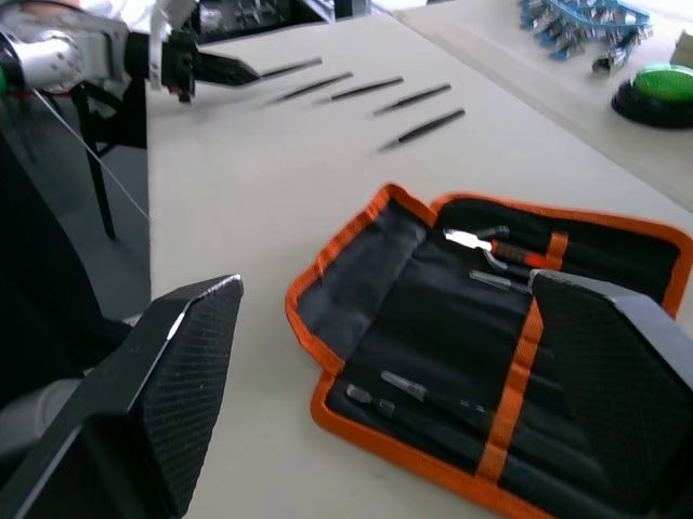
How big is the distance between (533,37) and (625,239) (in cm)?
39.8

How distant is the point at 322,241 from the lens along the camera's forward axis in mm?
294

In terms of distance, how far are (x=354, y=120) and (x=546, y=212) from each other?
0.717ft

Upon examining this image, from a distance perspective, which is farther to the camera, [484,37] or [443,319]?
[484,37]

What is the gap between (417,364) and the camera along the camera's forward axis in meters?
0.23

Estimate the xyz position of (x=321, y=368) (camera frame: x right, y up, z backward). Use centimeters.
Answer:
(-1.5, -6.1, -23.2)

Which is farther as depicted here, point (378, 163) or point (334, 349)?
point (378, 163)

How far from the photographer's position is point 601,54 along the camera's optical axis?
484 millimetres

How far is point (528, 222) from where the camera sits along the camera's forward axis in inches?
11.42

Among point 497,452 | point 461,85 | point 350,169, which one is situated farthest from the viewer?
point 461,85

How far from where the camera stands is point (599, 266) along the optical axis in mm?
262

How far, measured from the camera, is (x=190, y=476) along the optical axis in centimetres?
6.9

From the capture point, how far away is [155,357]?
2.45 inches

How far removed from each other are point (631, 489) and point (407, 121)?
392 mm

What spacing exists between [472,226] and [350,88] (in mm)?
267

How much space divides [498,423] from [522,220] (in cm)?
14.4

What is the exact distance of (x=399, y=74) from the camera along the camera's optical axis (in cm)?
50.0

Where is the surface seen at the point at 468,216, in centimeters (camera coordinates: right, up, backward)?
(8.6, 2.8, -30.4)

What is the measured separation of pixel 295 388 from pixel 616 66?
48.9 centimetres

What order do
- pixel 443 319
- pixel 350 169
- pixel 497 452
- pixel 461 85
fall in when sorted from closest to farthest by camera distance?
pixel 497 452
pixel 443 319
pixel 350 169
pixel 461 85

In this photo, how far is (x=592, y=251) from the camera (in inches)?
10.57

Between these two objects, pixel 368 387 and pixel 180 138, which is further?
pixel 180 138

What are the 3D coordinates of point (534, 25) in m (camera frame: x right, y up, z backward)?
(0.251, 0.311, -0.565)
